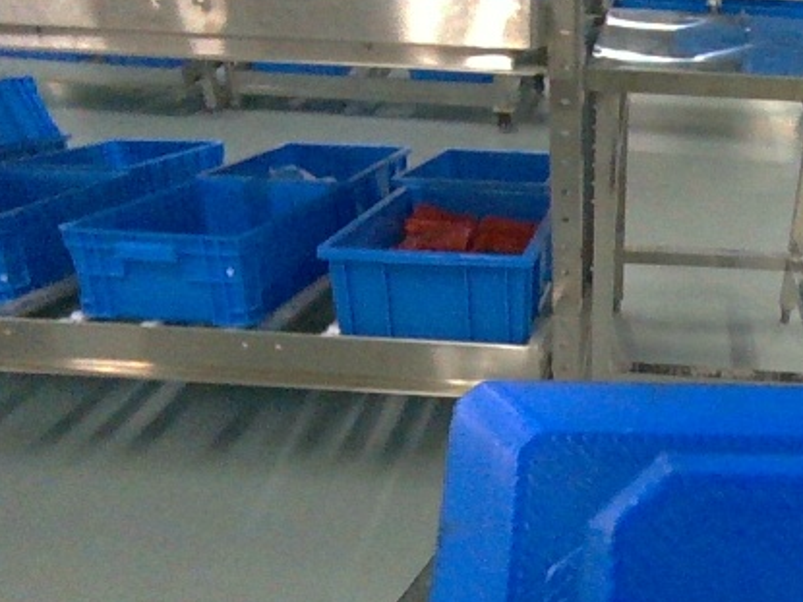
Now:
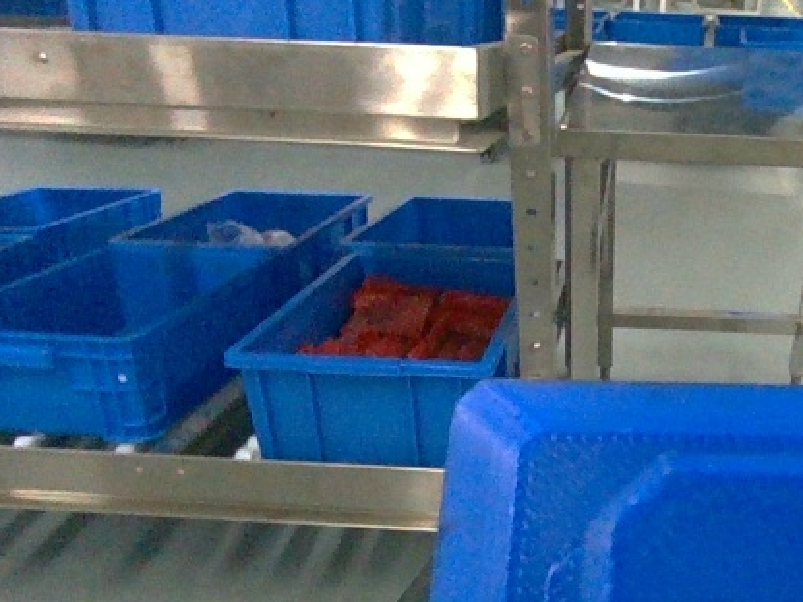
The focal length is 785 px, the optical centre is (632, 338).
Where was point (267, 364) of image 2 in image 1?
[352, 256]
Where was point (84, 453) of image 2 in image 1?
[200, 331]
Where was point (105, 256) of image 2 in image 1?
[195, 187]
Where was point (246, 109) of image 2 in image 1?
[354, 41]
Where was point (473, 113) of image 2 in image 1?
[525, 45]
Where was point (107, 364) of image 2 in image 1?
[219, 259]
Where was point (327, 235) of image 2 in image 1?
[375, 177]
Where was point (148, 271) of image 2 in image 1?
[230, 201]
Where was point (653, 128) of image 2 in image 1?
[661, 69]
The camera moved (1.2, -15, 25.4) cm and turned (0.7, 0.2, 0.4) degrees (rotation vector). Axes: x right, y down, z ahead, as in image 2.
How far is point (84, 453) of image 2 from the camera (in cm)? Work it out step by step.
Same point in image 1: (200, 331)
Lens distortion: small
Without the rotation = (200, 331) rotated by (-0.7, -0.2, -0.4) degrees = (196, 344)
Shift in x = 196 - 84 = 112 px
Pixels from centre = 196 - 632 = -436 px
Depth = (focal length * move right - pixels from centre * move ahead) / shift = (785 * 1.2 - (-436) * 25.4) / 112 = (942 - (-11074.4)) / 112 = 12016.4 / 112 = 107.3 cm
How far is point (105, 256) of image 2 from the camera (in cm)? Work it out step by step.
Same point in image 1: (195, 187)
Lens distortion: small
Without the rotation = (195, 187) rotated by (-0.7, -0.2, -0.4) degrees = (191, 200)
Shift in x = 191 - 105 = 86 px
Pixels from centre = 191 - 632 = -441 px
Depth = (focal length * move right - pixels from centre * move ahead) / shift = (785 * 1.2 - (-441) * 25.4) / 86 = (942 - (-11201.4)) / 86 = 12143.4 / 86 = 141.2 cm
